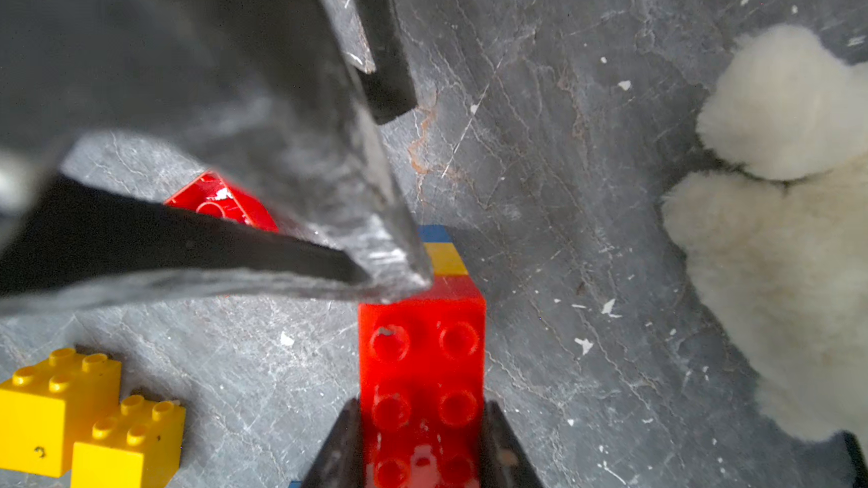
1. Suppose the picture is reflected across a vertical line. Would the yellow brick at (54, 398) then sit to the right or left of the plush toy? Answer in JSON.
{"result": "right"}
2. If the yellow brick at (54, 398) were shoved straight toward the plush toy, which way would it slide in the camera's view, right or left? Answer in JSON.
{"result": "right"}
